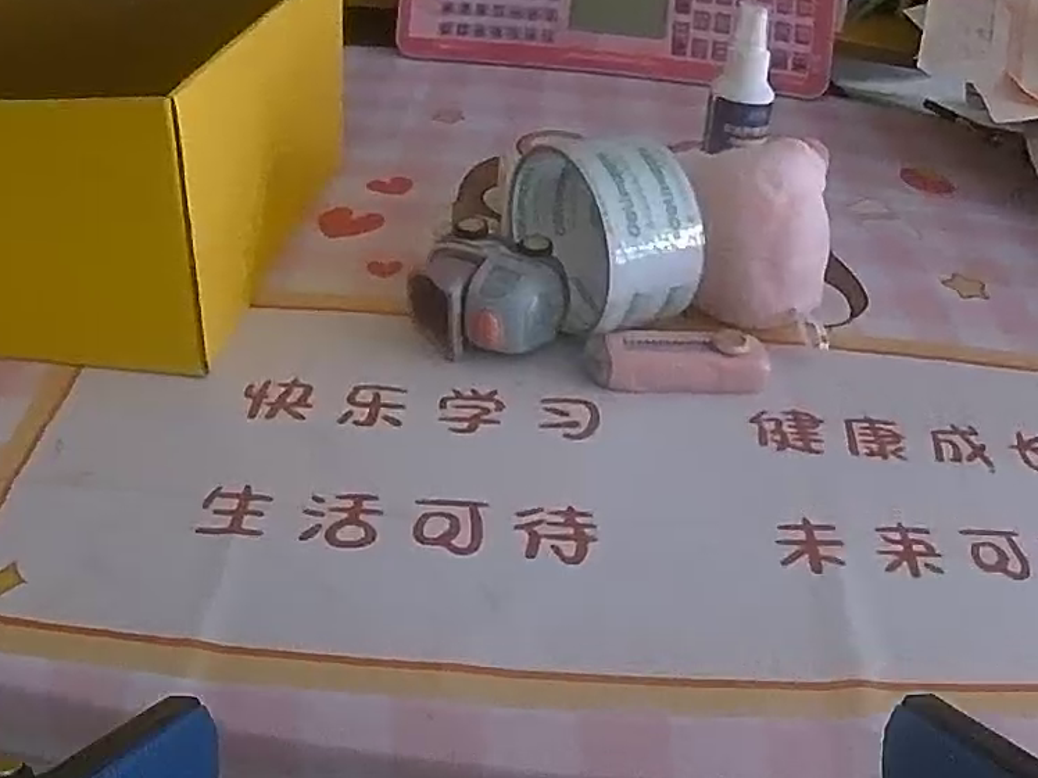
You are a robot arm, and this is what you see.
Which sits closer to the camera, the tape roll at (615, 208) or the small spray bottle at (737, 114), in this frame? The tape roll.
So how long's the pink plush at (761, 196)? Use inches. 3.1 in.
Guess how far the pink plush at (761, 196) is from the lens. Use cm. 40.8 cm.
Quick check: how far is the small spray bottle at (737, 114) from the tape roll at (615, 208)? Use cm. 15.3 cm.
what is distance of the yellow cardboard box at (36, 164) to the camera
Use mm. 336 mm.
